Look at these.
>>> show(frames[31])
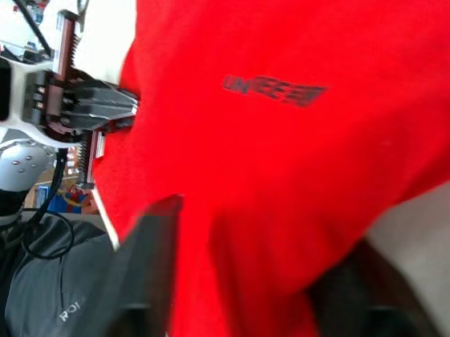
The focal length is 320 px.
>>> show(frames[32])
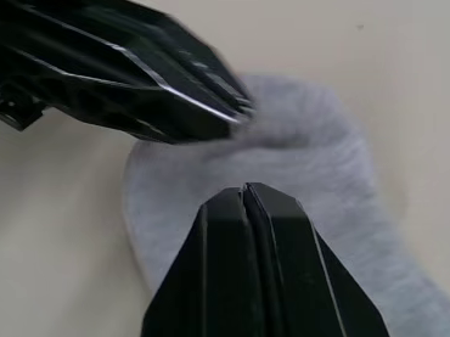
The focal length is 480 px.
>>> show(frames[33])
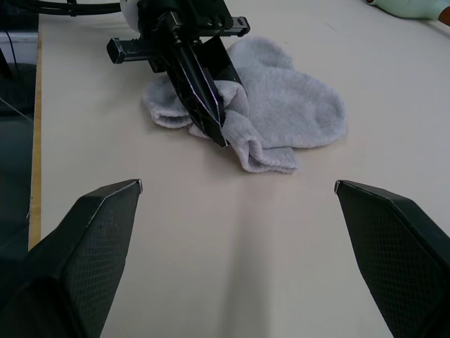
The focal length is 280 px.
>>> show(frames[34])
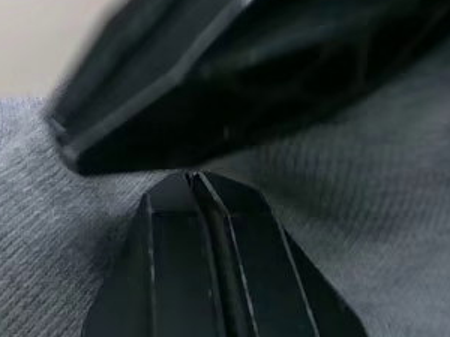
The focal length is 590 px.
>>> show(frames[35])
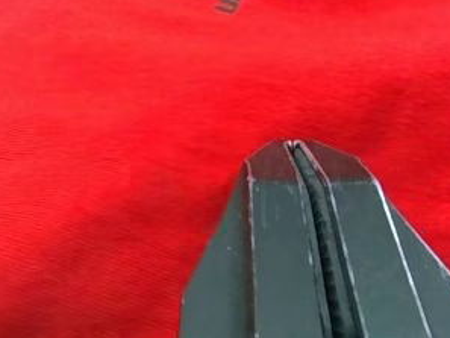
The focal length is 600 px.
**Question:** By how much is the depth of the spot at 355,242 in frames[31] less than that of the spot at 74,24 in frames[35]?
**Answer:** 5.6 cm

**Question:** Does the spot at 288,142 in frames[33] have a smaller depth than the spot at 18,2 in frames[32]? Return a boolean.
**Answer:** false

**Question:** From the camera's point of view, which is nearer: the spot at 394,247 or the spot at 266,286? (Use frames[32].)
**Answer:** the spot at 266,286

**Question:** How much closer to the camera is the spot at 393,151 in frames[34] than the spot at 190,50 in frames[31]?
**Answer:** 6.6 cm

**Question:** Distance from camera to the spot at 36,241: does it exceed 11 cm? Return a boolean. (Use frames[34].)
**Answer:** false

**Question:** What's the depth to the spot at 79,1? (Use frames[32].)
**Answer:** roughly 12.8 cm

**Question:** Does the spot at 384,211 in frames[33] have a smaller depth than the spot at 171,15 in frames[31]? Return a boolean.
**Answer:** true

